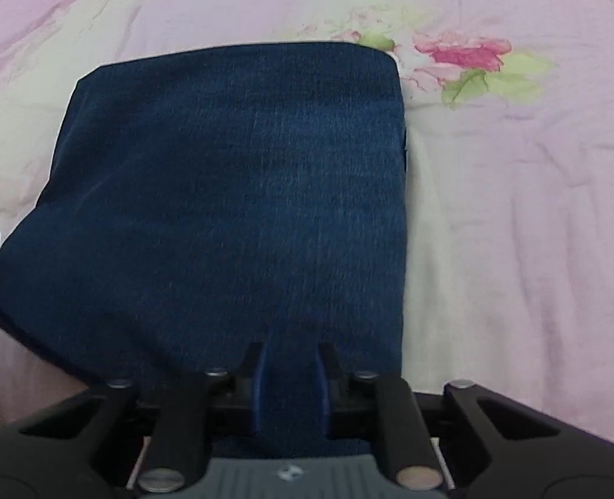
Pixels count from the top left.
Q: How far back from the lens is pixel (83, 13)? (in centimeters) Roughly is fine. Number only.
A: 57
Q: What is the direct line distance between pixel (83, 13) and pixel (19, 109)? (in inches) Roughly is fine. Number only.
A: 10
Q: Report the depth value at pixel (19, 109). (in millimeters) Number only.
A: 439
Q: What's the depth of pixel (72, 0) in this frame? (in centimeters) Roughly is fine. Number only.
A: 63
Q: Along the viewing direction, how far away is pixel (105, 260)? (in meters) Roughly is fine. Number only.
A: 0.21
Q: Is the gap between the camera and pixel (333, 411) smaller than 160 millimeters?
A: yes
